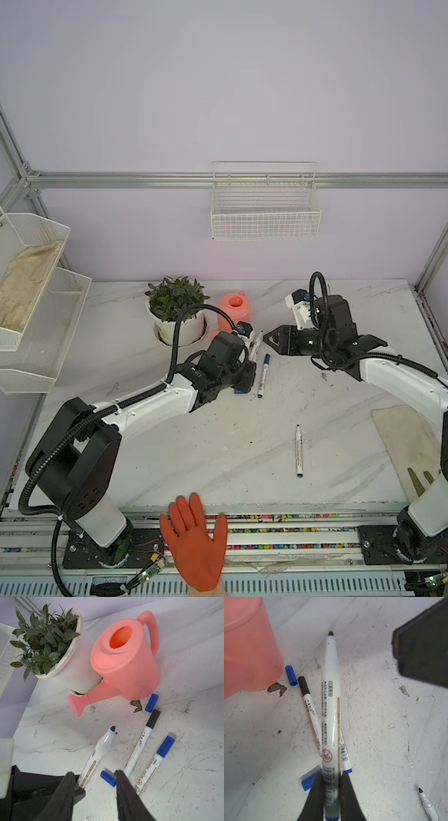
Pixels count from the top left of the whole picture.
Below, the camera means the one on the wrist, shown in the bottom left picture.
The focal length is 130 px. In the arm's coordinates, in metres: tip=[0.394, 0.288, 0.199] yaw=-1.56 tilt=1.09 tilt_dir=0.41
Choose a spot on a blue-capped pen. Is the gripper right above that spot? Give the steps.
Blue-capped pen: pixel (155, 761)
Going straight down, the gripper lands at: (149, 775)
Offset right in the image ≈ 0.013 m
Offset up in the image ≈ 0.020 m
Image right, in the arm's axes = (cos(yaw), sin(yaw)) = (cos(-1.56), sin(-1.56)) = (0.011, -1.000)
Image up, in the arm's axes = (-sin(yaw), cos(yaw)) = (1.000, 0.011)
Move = offset right × image right + offset up × image up = 0.013 × (0.011, -1.000) + 0.020 × (1.000, 0.011) = (0.020, -0.013) m
Target = tip + move = (0.394, 0.288) + (0.020, -0.013) = (0.414, 0.275) m
Length of the move = √(0.020² + (-0.013)²) = 0.024 m
Lined up (within 0.02 m)? 0.024 ≥ 0.02, so no
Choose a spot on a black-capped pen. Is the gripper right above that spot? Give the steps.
Black-capped pen: pixel (142, 746)
Going straight down, the gripper lands at: (149, 775)
Offset right in the image ≈ -0.005 m
Offset up in the image ≈ 0.046 m
Image right, in the arm's axes = (cos(yaw), sin(yaw)) = (cos(-1.56), sin(-1.56)) = (0.011, -1.000)
Image up, in the arm's axes = (-sin(yaw), cos(yaw)) = (1.000, 0.011)
Move = offset right × image right + offset up × image up = -0.005 × (0.011, -1.000) + 0.046 × (1.000, 0.011) = (0.046, 0.006) m
Target = tip + move = (0.394, 0.288) + (0.046, 0.006) = (0.440, 0.294) m
Length of the move = √(0.046² + 0.006²) = 0.046 m
Lined up (within 0.02 m)? 0.046 ≥ 0.02, so no
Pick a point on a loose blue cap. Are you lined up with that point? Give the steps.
Loose blue cap: pixel (151, 702)
Going straight down, the gripper lands at: (149, 775)
Offset right in the image ≈ 0.029 m
Offset up in the image ≈ 0.120 m
Image right, in the arm's axes = (cos(yaw), sin(yaw)) = (cos(-1.56), sin(-1.56)) = (0.011, -1.000)
Image up, in the arm's axes = (-sin(yaw), cos(yaw)) = (1.000, 0.011)
Move = offset right × image right + offset up × image up = 0.029 × (0.011, -1.000) + 0.120 × (1.000, 0.011) = (0.120, -0.028) m
Target = tip + move = (0.394, 0.288) + (0.120, -0.028) = (0.514, 0.260) m
Length of the move = √(0.120² + (-0.028)²) = 0.123 m
Lined up (within 0.02 m)? 0.123 ≥ 0.02, so no
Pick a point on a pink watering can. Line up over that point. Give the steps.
Pink watering can: pixel (125, 659)
Going straight down, the gripper lands at: (149, 775)
Offset right in the image ≈ 0.026 m, after correcting for the viewing angle (in raw pixels, the point is left of the landing spot)
Offset up in the image ≈ 0.141 m
Image right, in the arm's axes = (cos(yaw), sin(yaw)) = (cos(-1.56), sin(-1.56)) = (0.011, -1.000)
Image up, in the arm's axes = (-sin(yaw), cos(yaw)) = (1.000, 0.011)
Move = offset right × image right + offset up × image up = 0.026 × (0.011, -1.000) + 0.141 × (1.000, 0.011) = (0.141, -0.024) m
Target = tip + move = (0.394, 0.288) + (0.141, -0.024) = (0.535, 0.264) m
Length of the move = √(0.141² + (-0.024)²) = 0.143 m
Lined up before the move (within 0.02 m)? 0.143 ≥ 0.02, so no
